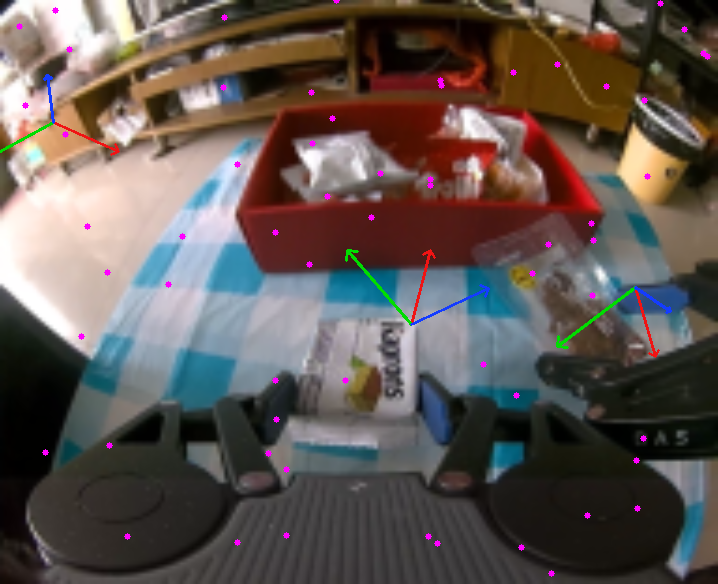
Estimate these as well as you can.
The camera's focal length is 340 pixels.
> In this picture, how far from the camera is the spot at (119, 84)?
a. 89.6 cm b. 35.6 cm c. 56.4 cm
a
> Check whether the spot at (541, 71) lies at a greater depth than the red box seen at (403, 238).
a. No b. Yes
b
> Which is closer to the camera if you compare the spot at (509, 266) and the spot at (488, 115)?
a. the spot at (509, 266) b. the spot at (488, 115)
a
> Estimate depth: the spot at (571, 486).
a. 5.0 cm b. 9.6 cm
a
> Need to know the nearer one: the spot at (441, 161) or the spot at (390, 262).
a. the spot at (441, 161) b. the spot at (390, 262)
a
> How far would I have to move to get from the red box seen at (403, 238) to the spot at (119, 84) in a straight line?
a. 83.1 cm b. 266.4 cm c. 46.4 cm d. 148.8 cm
d
